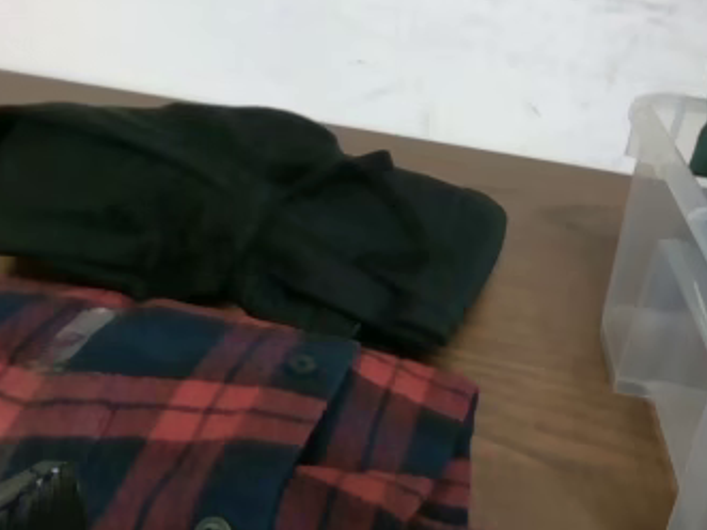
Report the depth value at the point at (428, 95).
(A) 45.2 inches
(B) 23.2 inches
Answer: B
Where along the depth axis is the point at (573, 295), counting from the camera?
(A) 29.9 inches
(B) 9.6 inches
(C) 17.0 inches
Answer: C
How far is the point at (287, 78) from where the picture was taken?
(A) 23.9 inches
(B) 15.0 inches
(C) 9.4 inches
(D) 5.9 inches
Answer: A
